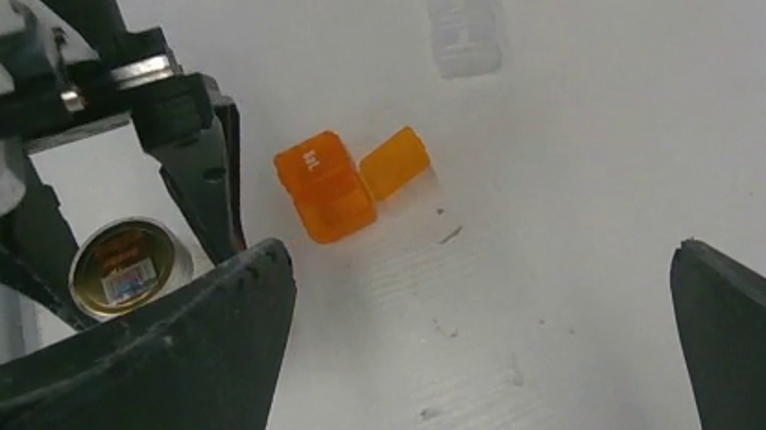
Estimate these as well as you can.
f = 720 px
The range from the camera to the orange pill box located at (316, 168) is 40.7 cm.
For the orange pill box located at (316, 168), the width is 3.9 cm.
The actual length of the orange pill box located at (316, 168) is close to 6.0 cm.
